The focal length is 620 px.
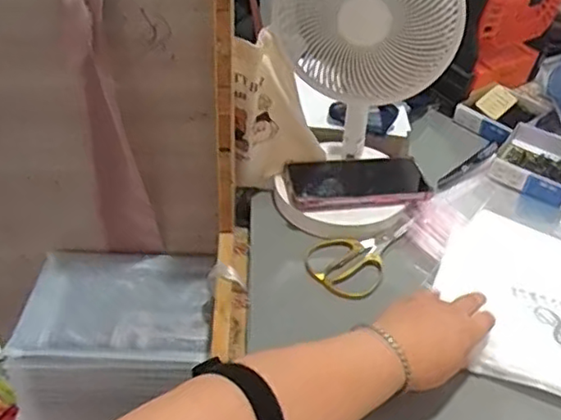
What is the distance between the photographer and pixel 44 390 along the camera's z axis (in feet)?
2.31

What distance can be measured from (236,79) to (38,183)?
1.048 feet

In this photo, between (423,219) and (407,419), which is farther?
(423,219)

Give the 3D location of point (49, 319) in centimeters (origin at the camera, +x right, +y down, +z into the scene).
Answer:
(-26.0, 12.3, 69.6)

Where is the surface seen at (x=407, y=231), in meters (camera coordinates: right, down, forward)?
(0.146, 0.024, 0.713)

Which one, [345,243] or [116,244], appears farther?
[116,244]

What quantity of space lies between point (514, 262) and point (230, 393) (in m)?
0.42

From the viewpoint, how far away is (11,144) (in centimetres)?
75.6

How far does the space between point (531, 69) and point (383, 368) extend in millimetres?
709

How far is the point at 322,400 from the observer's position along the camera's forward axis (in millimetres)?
410

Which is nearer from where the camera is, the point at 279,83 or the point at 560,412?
the point at 560,412

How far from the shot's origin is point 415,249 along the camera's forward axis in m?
0.70

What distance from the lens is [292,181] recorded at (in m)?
0.74

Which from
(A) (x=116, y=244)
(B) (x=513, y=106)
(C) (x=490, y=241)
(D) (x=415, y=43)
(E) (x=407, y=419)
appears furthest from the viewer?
(B) (x=513, y=106)

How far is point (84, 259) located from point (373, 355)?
467mm

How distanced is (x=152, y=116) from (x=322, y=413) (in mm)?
389

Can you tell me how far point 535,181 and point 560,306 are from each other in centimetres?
18.6

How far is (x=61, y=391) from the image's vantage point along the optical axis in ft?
2.31

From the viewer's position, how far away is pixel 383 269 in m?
0.67

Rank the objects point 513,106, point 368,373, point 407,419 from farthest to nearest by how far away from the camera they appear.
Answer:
1. point 513,106
2. point 407,419
3. point 368,373

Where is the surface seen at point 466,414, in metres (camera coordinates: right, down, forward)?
(0.163, 0.180, 0.550)

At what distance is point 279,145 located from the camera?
2.427 ft

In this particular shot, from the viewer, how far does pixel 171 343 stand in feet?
2.24
